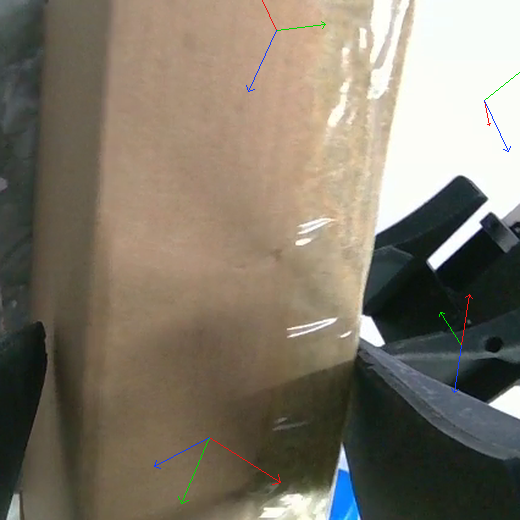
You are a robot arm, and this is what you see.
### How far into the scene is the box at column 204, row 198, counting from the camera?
101 mm

